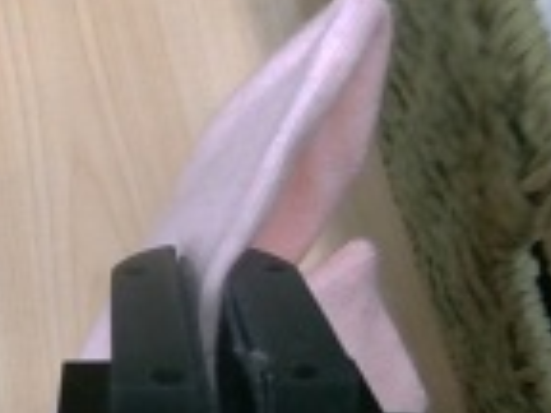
Question: How far does the camera sit from the spot at (277, 223)? (in inches) A rough figure will do.
Answer: 5 inches

Question: Guess how far the basket wall at (480, 193) is from the lens. (in inches) A rough figure will do.
Answer: 6 inches

Question: What's the distance to the pink sock at (273, 162) from the camera position? (in inches) A rough figure will do.
Answer: 5 inches

